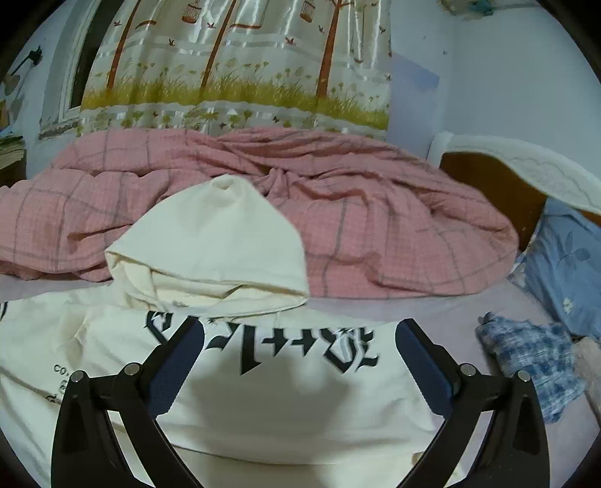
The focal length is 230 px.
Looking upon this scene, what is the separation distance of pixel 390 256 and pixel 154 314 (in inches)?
15.06

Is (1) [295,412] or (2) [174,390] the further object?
(1) [295,412]

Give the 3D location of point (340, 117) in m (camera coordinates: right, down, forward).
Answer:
(0.171, -0.566, 0.837)

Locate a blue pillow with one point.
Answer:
(566,263)

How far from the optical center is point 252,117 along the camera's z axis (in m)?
0.74

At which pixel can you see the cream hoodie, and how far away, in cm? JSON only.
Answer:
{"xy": [285, 405], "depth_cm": 20.8}

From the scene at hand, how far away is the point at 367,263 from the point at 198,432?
348 mm

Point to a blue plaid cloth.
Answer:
[533, 360]

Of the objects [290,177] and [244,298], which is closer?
[244,298]

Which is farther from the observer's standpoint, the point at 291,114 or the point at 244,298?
the point at 291,114

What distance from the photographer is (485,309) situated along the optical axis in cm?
40.1

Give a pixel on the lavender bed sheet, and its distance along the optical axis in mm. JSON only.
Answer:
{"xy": [432, 308], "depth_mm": 385}

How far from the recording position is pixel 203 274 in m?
0.30

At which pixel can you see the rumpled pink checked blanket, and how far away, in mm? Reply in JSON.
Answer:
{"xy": [376, 210], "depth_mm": 389}

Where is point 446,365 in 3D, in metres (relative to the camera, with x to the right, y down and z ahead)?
(0.054, 0.042, 0.065)

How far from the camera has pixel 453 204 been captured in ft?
1.83

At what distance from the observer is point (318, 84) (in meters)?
0.78

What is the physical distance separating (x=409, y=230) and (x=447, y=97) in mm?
1269

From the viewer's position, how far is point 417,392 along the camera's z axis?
224mm

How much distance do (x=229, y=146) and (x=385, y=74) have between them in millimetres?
835

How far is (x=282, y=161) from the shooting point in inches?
20.85

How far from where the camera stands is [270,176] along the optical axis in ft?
1.66
